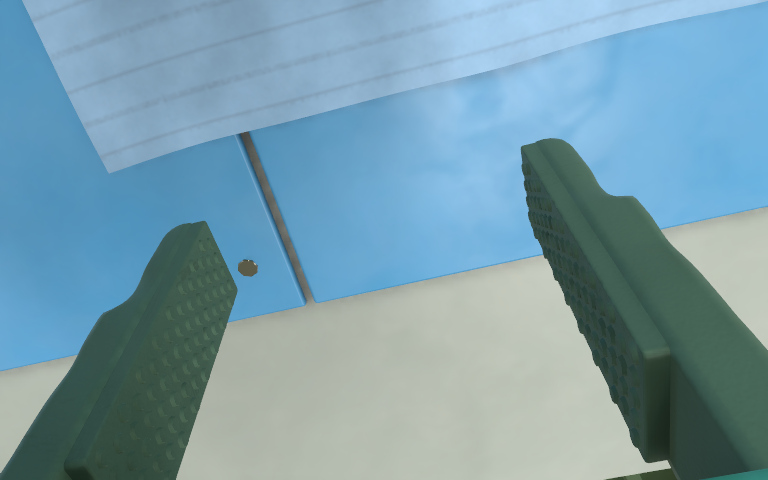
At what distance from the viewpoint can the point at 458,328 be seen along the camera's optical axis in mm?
307

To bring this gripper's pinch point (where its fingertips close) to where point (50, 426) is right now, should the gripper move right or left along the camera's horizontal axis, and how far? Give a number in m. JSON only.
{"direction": "left", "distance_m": 0.047}

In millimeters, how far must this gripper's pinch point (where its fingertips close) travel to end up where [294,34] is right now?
110

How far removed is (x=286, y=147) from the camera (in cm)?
24.7

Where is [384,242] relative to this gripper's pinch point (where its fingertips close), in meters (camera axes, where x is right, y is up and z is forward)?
(0.004, -0.008, 0.127)

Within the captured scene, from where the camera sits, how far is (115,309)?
11.3 cm

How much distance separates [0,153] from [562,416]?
1.043 ft

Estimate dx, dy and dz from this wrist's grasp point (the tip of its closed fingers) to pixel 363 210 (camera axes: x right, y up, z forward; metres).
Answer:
(-0.006, 0.007, 0.118)

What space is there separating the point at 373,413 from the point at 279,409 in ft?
0.178

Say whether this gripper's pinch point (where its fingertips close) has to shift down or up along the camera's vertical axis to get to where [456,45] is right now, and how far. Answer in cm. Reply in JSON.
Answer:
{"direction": "up", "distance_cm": 6.8}

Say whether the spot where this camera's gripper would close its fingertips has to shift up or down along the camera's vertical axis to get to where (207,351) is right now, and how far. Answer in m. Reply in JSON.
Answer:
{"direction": "down", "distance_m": 0.031}

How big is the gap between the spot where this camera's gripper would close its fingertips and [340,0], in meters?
0.110

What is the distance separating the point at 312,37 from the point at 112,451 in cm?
17.6

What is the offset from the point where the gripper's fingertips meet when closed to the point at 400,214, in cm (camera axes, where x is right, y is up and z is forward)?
(1.1, 0.5, 11.9)

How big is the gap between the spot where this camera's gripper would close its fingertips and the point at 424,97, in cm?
10.7

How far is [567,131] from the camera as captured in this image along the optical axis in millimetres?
246

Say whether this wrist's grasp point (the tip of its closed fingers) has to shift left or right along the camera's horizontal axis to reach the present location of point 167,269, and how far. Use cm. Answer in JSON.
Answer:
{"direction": "left", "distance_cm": 4.2}

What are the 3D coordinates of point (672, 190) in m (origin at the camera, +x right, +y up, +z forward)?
(0.130, 0.022, 0.262)

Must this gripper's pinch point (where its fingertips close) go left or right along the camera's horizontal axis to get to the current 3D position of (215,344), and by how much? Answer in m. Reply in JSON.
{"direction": "left", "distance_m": 0.034}

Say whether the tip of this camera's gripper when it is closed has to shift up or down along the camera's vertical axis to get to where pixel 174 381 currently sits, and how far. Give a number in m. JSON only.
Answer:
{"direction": "down", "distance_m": 0.033}
